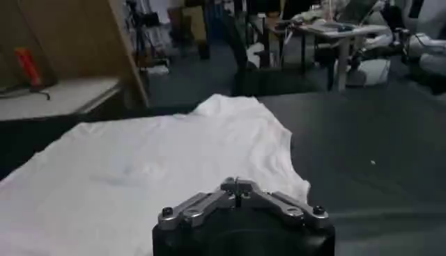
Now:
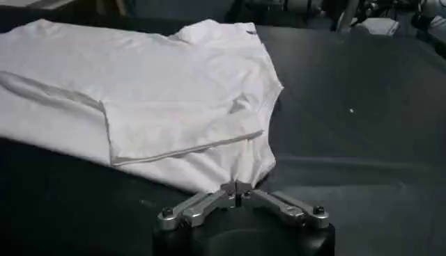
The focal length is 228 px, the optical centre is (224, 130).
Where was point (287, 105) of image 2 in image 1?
[311, 166]
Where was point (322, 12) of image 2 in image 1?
[316, 63]
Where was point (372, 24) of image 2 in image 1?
[366, 66]
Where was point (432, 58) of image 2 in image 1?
[428, 101]
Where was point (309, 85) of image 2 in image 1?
[325, 144]
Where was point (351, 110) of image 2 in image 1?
[369, 162]
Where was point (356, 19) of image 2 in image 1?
[350, 66]
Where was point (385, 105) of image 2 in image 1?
[398, 152]
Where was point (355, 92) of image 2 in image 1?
[368, 144]
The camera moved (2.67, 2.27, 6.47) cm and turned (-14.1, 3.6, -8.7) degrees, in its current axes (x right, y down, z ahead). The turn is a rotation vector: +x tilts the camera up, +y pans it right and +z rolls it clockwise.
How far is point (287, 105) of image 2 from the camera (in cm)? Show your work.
Same point in image 1: (311, 166)
Lens distortion: small
Corrected for the turn = (311, 166) rotated by (14.1, -3.6, 8.7) degrees = (292, 121)
Parallax in y = 121 - 105 = 16 px
Pixels from centre = 121 - 130 = -9 px
Depth = (focal length · move down - pixels from centre · move ahead) / parallax = (228 · 2.27 - (-9) · 6.47) / 16 = (517.56 - (-58.23)) / 16 = 575.79 / 16 = 36.0 cm
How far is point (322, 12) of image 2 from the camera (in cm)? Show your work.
Same point in image 1: (316, 63)
Lens distortion: small
Corrected for the turn = (316, 63) rotated by (14.1, -3.6, 8.7) degrees = (322, 14)
Parallax in y = 14 - 12 = 2 px, too small to triangulate
Depth by eye ≈ 346.7 cm
